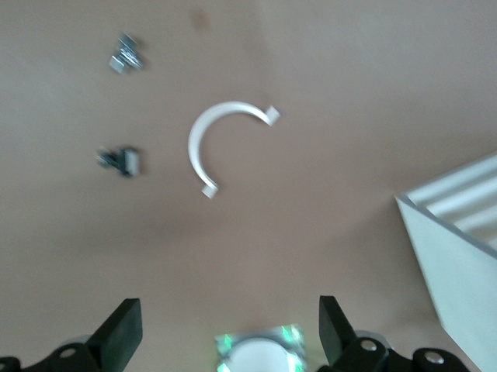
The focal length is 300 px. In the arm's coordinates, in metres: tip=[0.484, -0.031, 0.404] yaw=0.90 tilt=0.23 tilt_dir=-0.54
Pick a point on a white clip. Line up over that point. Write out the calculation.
White clip: pixel (213, 114)
Spot straight below the gripper: (237, 154)
Offset right in the picture ~ -0.041 m
Offset up in the picture ~ 0.074 m
Picture right, in the arm's axes = (cos(yaw), sin(yaw)) = (cos(0.90), sin(0.90)) = (0.622, 0.783)
Picture up, in the arm's axes = (-sin(yaw), cos(yaw)) = (-0.783, 0.622)
Move = offset right * picture right + offset up * picture up = -0.041 * (0.622, 0.783) + 0.074 * (-0.783, 0.622) = (-0.083, 0.014) m
Target = tip + move = (0.484, -0.031) + (-0.083, 0.014) = (0.401, -0.017) m
Distance to move = sqrt((-0.083)**2 + 0.014**2) = 0.084 m
Lined up to begin with (within 0.02 m)? 0.084 >= 0.02, so no
